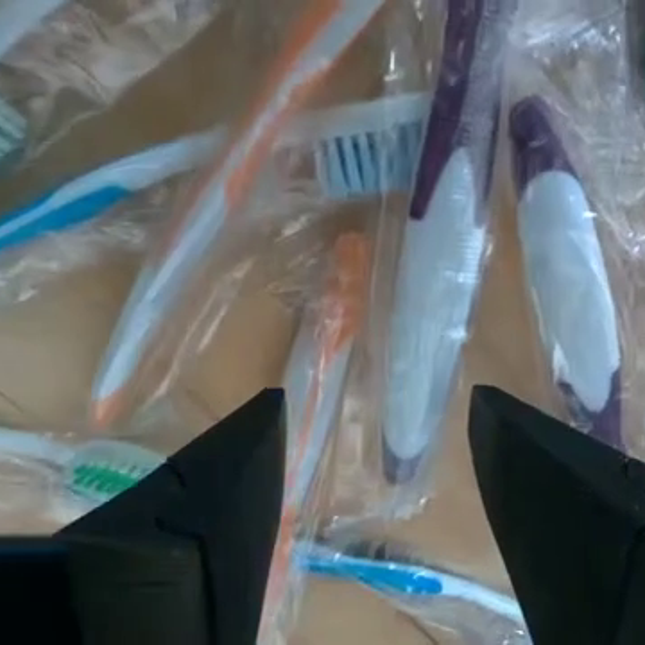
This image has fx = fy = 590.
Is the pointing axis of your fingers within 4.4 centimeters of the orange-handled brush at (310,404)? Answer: Yes
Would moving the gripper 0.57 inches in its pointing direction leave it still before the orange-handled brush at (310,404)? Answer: Yes
